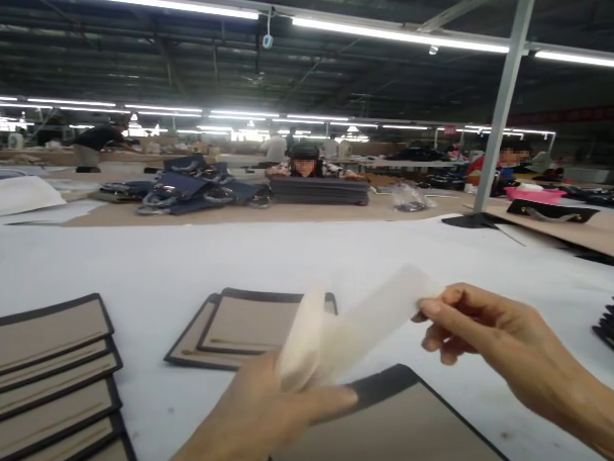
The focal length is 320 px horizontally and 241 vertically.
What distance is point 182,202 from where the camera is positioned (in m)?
1.151

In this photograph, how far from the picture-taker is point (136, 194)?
53.09 inches

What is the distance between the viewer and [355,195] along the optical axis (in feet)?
4.840

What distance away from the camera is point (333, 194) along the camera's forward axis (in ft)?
4.784

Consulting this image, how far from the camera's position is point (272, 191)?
4.670ft

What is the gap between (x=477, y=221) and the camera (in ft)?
3.647

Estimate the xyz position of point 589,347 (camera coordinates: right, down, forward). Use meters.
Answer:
(0.395, 0.210, 0.489)

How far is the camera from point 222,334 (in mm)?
442

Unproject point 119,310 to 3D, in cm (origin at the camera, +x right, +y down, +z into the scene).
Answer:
(-27.9, 15.2, 49.0)

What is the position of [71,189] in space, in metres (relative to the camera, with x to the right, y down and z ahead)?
(-0.946, -0.224, 1.224)

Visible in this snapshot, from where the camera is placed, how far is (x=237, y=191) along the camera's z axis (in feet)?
4.257

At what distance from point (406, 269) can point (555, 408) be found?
13.4 centimetres

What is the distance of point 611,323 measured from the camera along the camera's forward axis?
19.79 inches
